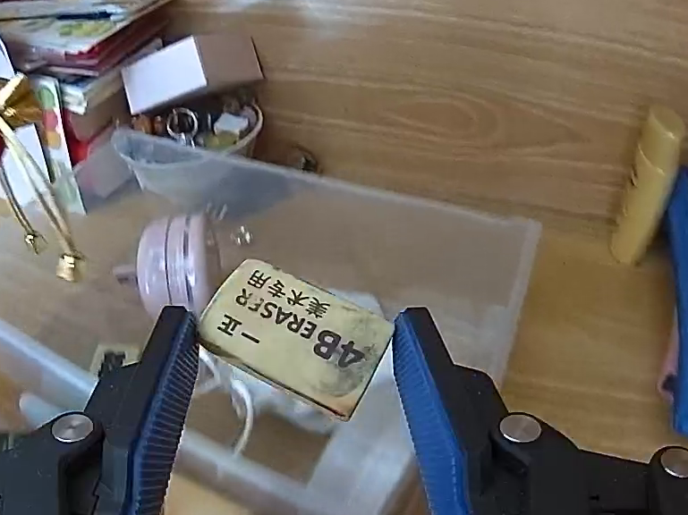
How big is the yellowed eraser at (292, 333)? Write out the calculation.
Physical span ≈ 3.9 cm
Opposite edges: (215, 294), (373, 374)
Apparent span = sqrt((373 - 215)^2 + (374 - 294)^2) = 177 px
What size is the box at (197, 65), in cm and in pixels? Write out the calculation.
Physical span ≈ 9.7 cm
Opposite edges: (124, 86), (255, 50)
Apparent span = sqrt((255 - 124)^2 + (86 - 50)^2) = 136 px
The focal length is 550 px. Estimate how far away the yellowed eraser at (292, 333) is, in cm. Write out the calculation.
Distance from the camera = focal length * physical span / apparent span = 550 * 3.9 / 177 = 12.1 cm
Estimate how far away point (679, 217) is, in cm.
26.7
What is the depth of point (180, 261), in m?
0.270
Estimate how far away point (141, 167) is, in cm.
35.5
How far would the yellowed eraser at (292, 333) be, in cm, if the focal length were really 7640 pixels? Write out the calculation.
Distance from the camera = focal length * physical span / apparent span = 7640 * 3.9 / 177 = 168.3 cm
